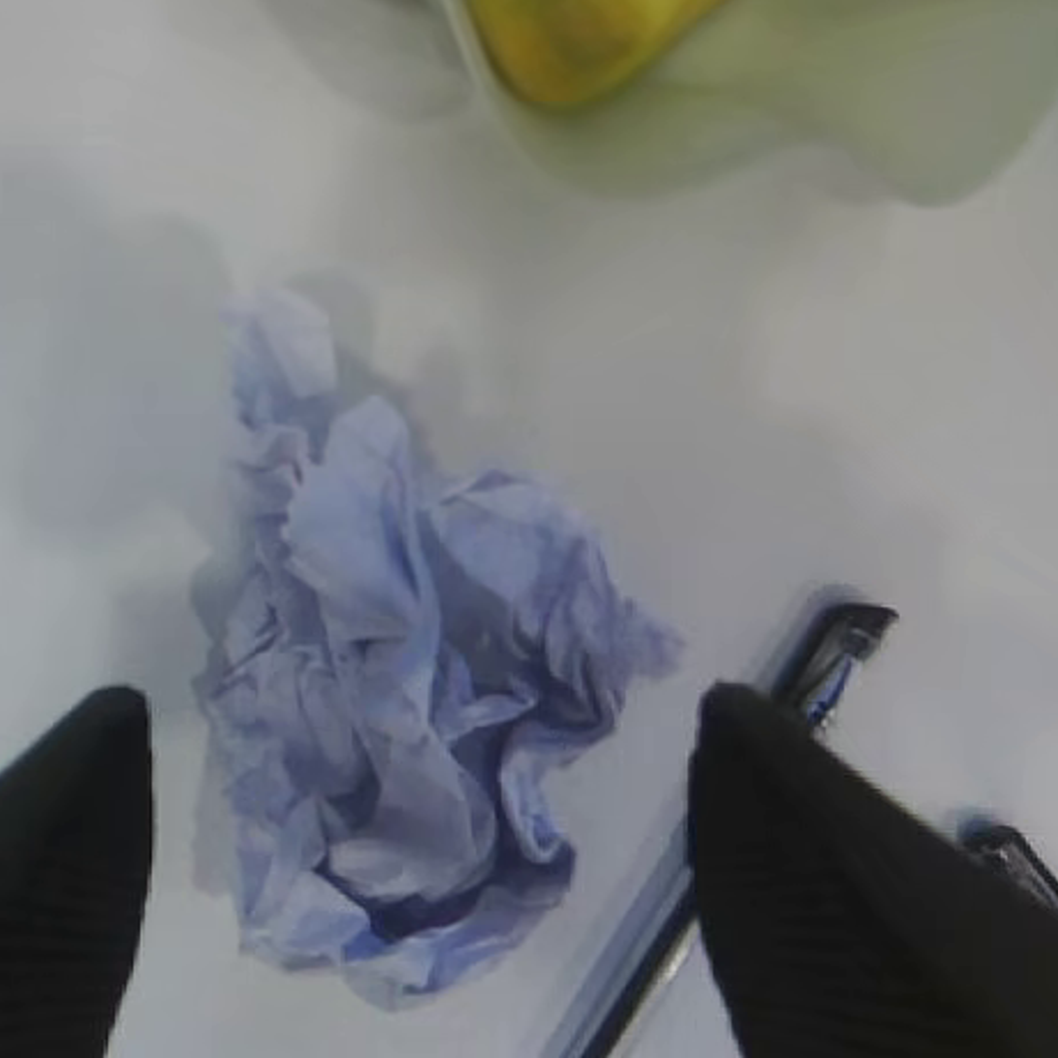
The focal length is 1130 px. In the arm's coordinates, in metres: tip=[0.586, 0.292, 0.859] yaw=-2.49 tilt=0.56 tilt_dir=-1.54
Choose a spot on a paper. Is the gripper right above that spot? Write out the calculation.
Paper: pixel (415, 739)
Going straight down, the gripper lands at: (266, 687)
Gap right in the picture ≈ 0.011 m
Gap up in the picture ≈ -0.002 m
Picture right, in the arm's axes = (cos(yaw), sin(yaw)) = (cos(-2.49), sin(-2.49)) = (-0.795, -0.606)
Picture up, in the arm's axes = (-sin(yaw), cos(yaw)) = (0.606, -0.795)
Move = gap right × picture right + gap up × picture up = 0.011 × (-0.795, -0.606) + (-0.002) × (0.606, -0.795) = (-0.010, -0.005) m
Goal = tip + move = (0.586, 0.292) + (-0.010, -0.005) = (0.576, 0.287) m
Length of the move = √((-0.010)² + (-0.005)²) = 0.011 m
Lined up (within 0.02 m)? 0.011 < 0.02, so yes
